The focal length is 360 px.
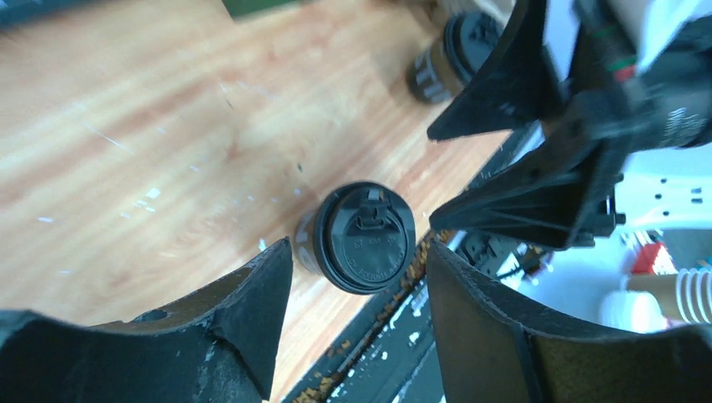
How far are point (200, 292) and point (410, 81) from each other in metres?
0.427

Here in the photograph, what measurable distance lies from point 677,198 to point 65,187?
1.779ft

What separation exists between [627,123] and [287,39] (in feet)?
1.107

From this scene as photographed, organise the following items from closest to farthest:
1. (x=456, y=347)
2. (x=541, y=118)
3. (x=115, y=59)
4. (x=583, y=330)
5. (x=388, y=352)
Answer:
(x=583, y=330)
(x=456, y=347)
(x=541, y=118)
(x=115, y=59)
(x=388, y=352)

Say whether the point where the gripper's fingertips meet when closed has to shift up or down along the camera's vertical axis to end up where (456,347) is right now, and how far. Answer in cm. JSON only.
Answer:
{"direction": "down", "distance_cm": 2.4}

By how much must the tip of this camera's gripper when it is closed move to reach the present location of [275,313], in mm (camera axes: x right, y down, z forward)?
(-27, 18, -30)

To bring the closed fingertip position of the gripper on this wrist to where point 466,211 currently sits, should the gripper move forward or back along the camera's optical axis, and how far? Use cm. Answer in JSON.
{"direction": "forward", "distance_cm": 6.1}

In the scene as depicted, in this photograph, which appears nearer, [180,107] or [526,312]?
[526,312]

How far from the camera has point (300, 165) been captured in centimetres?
36.9

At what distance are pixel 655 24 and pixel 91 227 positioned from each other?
0.358 meters

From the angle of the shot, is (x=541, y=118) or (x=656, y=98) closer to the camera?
(x=656, y=98)

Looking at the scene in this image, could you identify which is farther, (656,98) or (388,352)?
(388,352)

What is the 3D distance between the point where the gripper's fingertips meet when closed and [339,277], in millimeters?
126

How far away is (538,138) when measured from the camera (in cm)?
60.5

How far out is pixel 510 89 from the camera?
0.770 ft

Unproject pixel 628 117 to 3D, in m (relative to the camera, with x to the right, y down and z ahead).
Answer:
(0.099, -0.033, 0.133)

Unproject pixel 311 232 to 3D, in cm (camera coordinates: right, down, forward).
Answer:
(-4.0, 2.2, 28.5)

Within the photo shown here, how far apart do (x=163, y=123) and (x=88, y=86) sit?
0.189 feet

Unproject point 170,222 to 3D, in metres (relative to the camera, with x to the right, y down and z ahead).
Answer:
(-0.160, 0.014, 0.301)

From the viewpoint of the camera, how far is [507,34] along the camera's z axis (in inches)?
8.40

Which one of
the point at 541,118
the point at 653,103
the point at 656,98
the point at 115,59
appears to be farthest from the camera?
the point at 115,59

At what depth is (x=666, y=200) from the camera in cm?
36.1

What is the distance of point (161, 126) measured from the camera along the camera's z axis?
30.7 cm

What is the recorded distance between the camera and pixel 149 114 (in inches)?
11.91

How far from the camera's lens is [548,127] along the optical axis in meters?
0.228

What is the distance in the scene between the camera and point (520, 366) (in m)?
0.064

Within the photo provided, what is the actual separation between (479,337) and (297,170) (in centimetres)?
30.4
